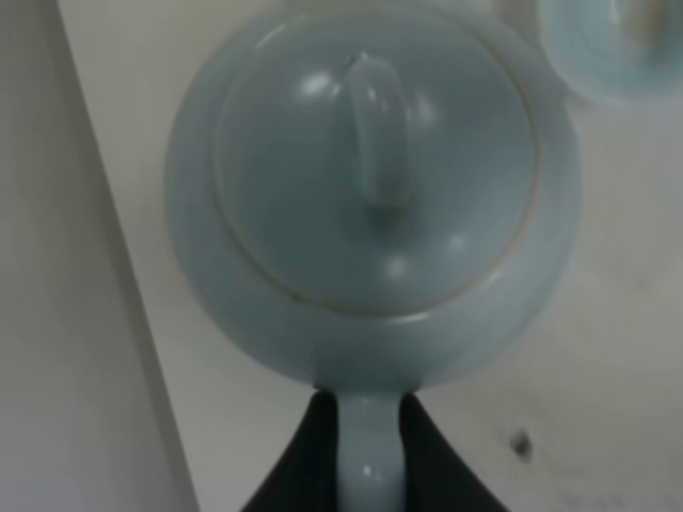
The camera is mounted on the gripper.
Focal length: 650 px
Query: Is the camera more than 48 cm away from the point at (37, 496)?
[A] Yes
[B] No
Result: B
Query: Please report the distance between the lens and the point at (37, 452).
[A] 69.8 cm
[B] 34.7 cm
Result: B
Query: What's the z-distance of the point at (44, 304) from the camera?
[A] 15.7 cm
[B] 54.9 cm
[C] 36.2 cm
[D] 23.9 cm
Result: C
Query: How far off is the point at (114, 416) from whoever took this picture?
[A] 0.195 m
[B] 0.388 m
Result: B
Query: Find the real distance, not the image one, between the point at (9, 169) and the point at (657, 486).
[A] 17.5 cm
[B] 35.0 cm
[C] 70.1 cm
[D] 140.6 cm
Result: B
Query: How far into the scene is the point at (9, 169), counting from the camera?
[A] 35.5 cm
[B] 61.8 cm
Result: A
